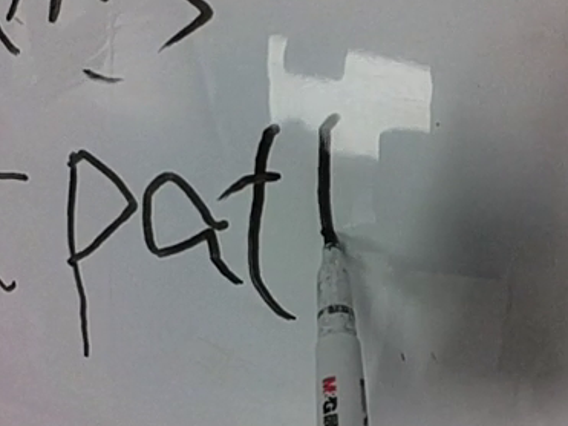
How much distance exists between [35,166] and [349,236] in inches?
4.19

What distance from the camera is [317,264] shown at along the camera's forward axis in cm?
14.2

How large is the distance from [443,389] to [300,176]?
0.074 meters

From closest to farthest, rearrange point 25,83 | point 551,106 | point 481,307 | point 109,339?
point 551,106 < point 481,307 < point 25,83 < point 109,339

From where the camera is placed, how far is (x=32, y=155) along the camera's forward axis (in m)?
0.163

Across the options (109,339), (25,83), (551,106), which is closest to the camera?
(551,106)

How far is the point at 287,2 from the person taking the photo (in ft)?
0.395

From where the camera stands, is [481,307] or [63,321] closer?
[481,307]

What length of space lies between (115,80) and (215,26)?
35mm

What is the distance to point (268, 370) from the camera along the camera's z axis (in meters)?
0.160

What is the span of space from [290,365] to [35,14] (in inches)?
5.28

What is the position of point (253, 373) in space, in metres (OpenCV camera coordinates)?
(-0.010, 0.051, 0.163)

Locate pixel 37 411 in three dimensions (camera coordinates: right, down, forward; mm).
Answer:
(-117, 90, 217)

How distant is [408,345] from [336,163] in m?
0.055

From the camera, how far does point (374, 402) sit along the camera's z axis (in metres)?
0.152

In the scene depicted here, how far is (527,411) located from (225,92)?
0.409 feet

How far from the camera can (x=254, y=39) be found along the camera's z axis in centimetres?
12.6

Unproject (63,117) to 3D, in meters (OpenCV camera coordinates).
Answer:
(-0.069, -0.030, 0.153)

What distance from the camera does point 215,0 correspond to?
126 mm

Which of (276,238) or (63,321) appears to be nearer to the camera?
(276,238)

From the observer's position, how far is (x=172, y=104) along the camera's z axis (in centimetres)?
14.0

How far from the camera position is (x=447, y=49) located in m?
0.112

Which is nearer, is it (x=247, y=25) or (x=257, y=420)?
(x=247, y=25)
